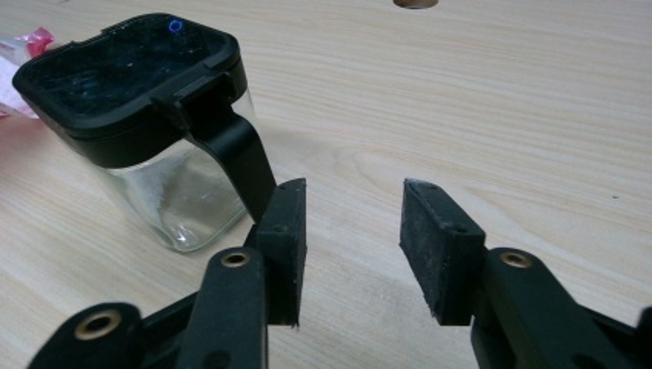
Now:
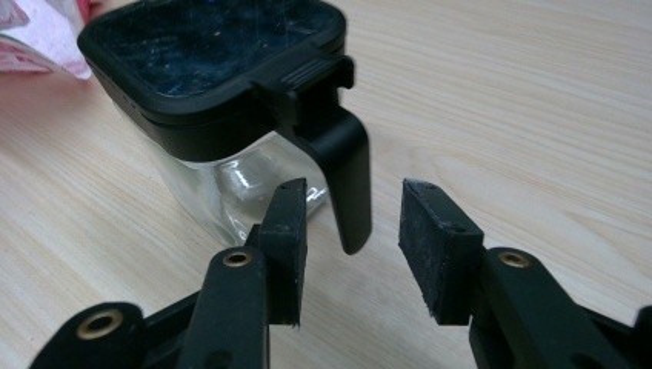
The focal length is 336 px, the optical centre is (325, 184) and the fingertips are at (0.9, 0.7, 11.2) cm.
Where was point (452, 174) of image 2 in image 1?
[370, 167]
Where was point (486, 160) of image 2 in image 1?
[400, 152]
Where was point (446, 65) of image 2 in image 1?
[369, 75]
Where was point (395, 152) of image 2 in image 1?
[322, 154]
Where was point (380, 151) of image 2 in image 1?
[308, 154]
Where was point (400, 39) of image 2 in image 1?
[329, 57]
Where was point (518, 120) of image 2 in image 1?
[429, 116]
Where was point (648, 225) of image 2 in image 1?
[535, 191]
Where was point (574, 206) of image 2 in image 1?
[473, 183]
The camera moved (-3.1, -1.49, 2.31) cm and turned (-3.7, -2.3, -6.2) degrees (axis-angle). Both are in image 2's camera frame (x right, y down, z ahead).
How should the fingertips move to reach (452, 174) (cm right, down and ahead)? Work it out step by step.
In image 1: (370, 167)
Lens distortion: small
With the camera's turn undone = (370, 167) rotated by (3.7, 2.3, 6.2) degrees = (387, 151)
Disparity in x = 387 − 452 = -65 px
Pixels from centre = 387 − 325 = 62 px
Depth = (focal length × move right − pixels from centre × move ahead) / disparity = (336 × (-3.1) − 62 × 2.31) / (-65) = (-1041.6 − 143.22) / (-65) = -1184.82 / (-65) = 18.2 cm
Right of the camera = (x − centre x) × depth / focal length = (452 − 325) × 18.2 / 336 = 6.9 cm
Down from the camera = (y − centre y) × depth / focal length = (174 − 184) × 18.2 / 336 = -0.5 cm
From the fingertips = (right, down, depth) − fingertips = (6.9, -0.5, 18.2) − (0.9, 0.7, 11.2) = (6.0, -1.2, 7.0) cm
Between the fingers? no
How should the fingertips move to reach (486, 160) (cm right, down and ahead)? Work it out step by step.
In image 1: (400, 152)
Lens distortion: small
With the camera's turn undone = (400, 152) rotated by (3.7, 2.3, 6.2) degrees = (419, 139)
Disparity in x = 419 − 486 = -67 px
Pixels from centre = 419 − 325 = 94 px
Depth = (focal length × move right − pixels from centre × move ahead) / disparity = (336 × (-3.1) − 94 × 2.31) / (-67) = (-1041.6 − 217.14) / (-67) = -1258.74 / (-67) = 18.8 cm
Right of the camera = (x − centre x) × depth / focal length = (486 − 325) × 18.8 / 336 = 9.0 cm
Down from the camera = (y − centre y) × depth / focal length = (160 − 184) × 18.8 / 336 = -1.3 cm
From the fingertips = (right, down, depth) − fingertips = (9.0, -1.3, 18.8) − (0.9, 0.7, 11.2) = (8.1, -2.0, 7.6) cm
Between the fingers? no
